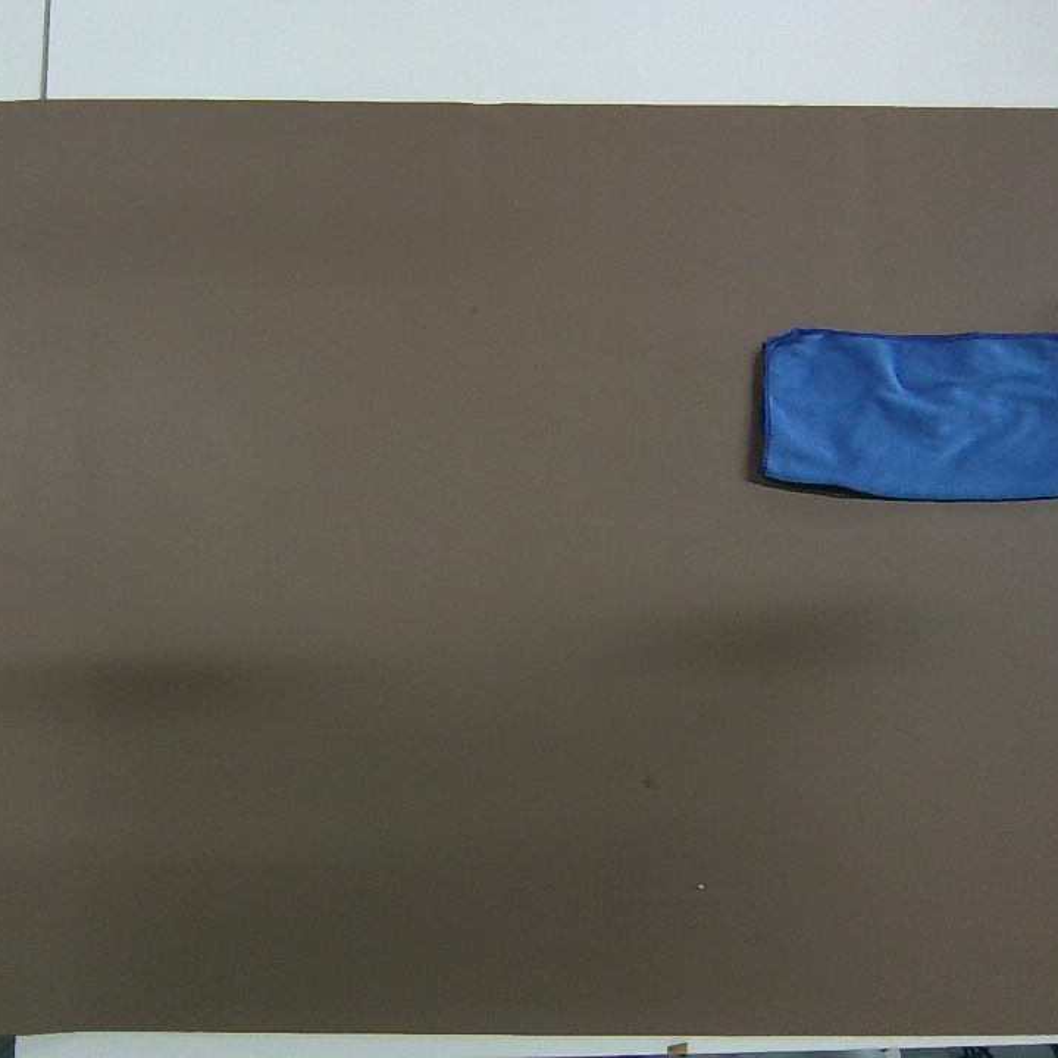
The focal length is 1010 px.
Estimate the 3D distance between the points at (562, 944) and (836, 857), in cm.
23.7
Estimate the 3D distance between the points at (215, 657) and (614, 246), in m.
0.49
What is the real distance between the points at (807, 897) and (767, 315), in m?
0.49
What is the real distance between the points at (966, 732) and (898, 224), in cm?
44.2
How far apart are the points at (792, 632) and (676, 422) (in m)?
0.20
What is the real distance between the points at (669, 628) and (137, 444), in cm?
48.2
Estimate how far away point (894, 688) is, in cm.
84.2
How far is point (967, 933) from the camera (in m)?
0.82
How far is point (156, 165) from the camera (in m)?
0.89
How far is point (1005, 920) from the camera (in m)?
0.82
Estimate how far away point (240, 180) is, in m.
0.89
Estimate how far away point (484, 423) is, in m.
0.87
